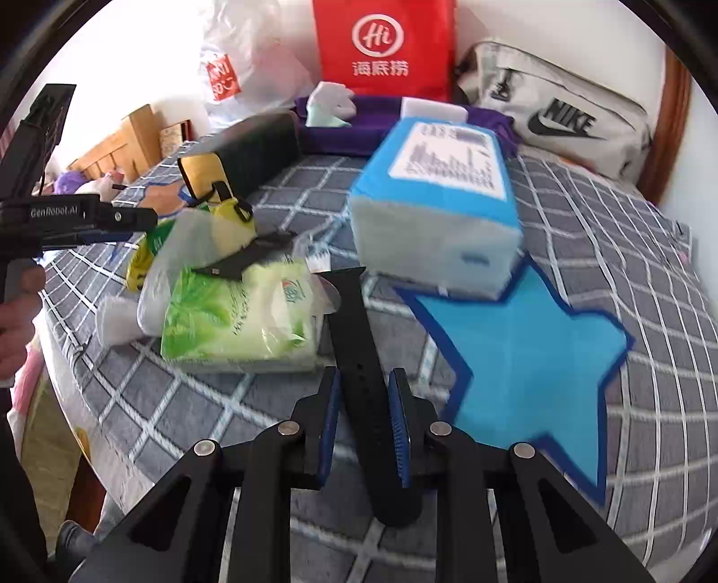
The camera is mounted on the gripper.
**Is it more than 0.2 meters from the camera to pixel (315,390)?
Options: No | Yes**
No

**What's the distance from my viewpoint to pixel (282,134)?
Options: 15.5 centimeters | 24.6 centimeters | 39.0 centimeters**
24.6 centimeters

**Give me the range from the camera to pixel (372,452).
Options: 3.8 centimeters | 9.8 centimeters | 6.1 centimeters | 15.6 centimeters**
9.8 centimeters

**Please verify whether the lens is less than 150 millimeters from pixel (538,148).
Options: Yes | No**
No

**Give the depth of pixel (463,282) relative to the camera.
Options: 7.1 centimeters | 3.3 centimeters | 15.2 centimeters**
15.2 centimeters

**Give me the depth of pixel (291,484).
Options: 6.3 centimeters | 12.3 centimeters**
6.3 centimeters

